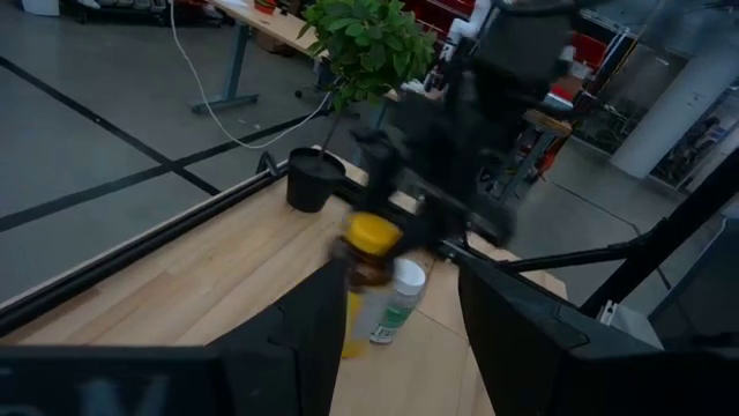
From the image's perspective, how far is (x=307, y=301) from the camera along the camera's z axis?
0.248 feet

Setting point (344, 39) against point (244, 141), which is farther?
point (244, 141)

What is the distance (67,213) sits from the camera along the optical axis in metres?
1.514

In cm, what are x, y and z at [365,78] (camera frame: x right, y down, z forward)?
(-1.1, -21.0, 58.7)

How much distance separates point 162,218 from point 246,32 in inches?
61.69

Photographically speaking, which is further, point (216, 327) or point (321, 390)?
point (216, 327)

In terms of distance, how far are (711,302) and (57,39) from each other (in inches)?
153.53

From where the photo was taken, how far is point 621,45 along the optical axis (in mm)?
3468

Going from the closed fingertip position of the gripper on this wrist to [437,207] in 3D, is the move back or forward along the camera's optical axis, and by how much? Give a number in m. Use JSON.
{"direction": "forward", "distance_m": 0.196}

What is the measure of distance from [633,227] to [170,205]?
13.678 feet

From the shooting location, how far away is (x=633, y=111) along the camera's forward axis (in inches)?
176.36

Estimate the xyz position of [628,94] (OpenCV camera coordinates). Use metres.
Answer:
(3.072, -1.404, 4.429)

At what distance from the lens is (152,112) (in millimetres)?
2350

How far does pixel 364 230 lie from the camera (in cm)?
32.2

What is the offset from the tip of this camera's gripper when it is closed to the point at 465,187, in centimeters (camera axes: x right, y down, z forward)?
(6.6, -3.8, 19.4)

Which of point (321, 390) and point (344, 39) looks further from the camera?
point (344, 39)

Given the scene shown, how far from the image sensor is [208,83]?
2.971 meters

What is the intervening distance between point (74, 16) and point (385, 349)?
12.946 feet

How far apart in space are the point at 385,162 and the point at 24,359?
311mm

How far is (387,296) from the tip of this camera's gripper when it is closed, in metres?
0.233

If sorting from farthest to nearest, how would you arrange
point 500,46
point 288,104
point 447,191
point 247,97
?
point 288,104
point 247,97
point 447,191
point 500,46

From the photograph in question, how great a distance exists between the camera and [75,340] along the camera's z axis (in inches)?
16.27

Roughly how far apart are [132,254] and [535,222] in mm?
3000

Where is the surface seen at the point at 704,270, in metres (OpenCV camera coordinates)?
(1.024, 0.183, 1.138)

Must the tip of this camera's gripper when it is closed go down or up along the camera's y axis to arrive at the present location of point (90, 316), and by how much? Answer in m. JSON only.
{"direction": "down", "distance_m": 0.105}

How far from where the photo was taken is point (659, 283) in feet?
10.480

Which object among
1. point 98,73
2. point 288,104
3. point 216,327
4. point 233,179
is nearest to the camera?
point 216,327
